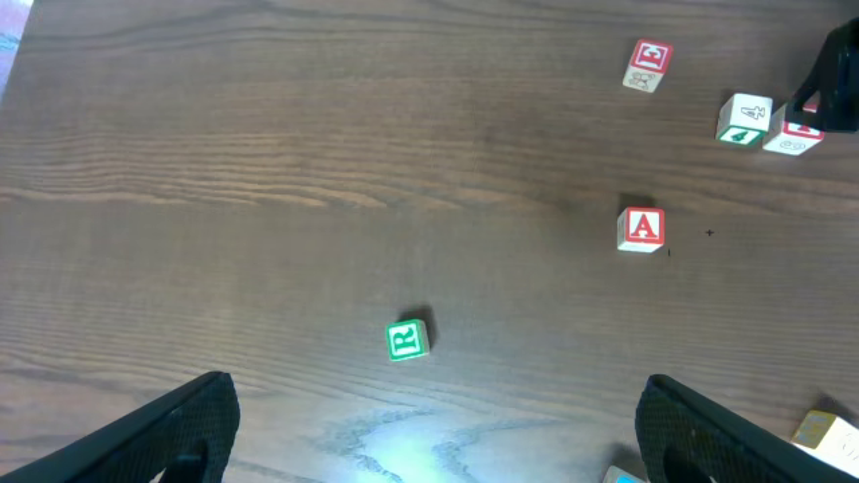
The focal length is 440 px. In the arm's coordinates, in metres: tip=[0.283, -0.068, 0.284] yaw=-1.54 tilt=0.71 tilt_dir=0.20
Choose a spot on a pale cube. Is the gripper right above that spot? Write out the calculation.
Pale cube: at (792, 138)
Spot straight below the gripper: (477, 363)
Gap right in the image ≈ 0.261 m
Gap up in the image ≈ 0.181 m
Image right, in the arm's axes = (cos(yaw), sin(yaw)) = (cos(-1.54), sin(-1.54)) = (0.031, -1.000)
Image up, in the arm's axes = (-sin(yaw), cos(yaw)) = (1.000, 0.031)
Move = gap right * image right + gap up * image up = 0.261 * (0.031, -1.000) + 0.181 * (1.000, 0.031) = (0.189, -0.255) m
Goal = tip + move = (0.283, -0.068) + (0.189, -0.255) = (0.472, -0.323) m
Length of the move = sqrt(0.189^2 + (-0.255)^2) = 0.317 m
Lined up (within 0.02 m)? 0.317 >= 0.02, so no
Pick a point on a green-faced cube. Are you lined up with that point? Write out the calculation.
Green-faced cube: at (746, 112)
Spot straight below the gripper: (477, 363)
Gap right in the image ≈ 0.227 m
Gap up in the image ≈ 0.205 m
Image right, in the arm's axes = (cos(yaw), sin(yaw)) = (cos(-1.54), sin(-1.54)) = (0.031, -1.000)
Image up, in the arm's axes = (-sin(yaw), cos(yaw)) = (1.000, 0.031)
Move = gap right * image right + gap up * image up = 0.227 * (0.031, -1.000) + 0.205 * (1.000, 0.031) = (0.212, -0.221) m
Goal = tip + move = (0.283, -0.068) + (0.212, -0.221) = (0.495, -0.289) m
Length of the move = sqrt(0.212^2 + (-0.221)^2) = 0.306 m
Lined up (within 0.02 m)? 0.306 >= 0.02, so no
